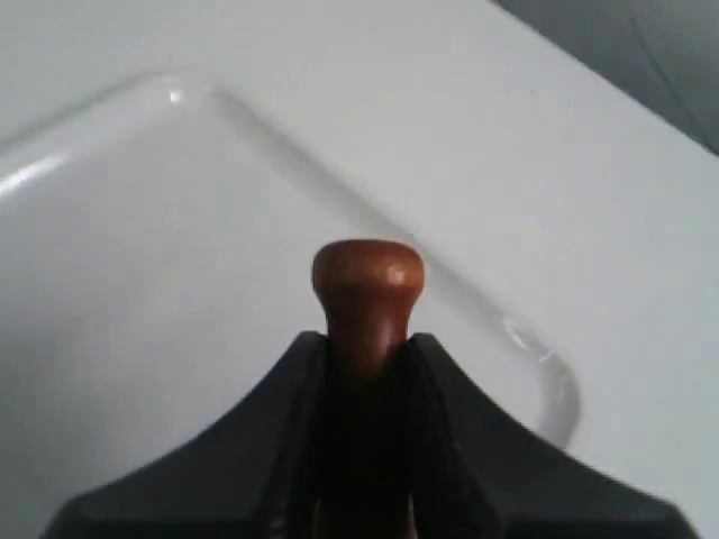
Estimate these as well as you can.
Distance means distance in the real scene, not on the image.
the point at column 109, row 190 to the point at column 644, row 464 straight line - 263 mm
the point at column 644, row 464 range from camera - 251 mm
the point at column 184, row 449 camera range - 71 mm
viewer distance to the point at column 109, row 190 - 234 mm
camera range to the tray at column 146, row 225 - 231 mm
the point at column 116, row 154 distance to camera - 244 mm
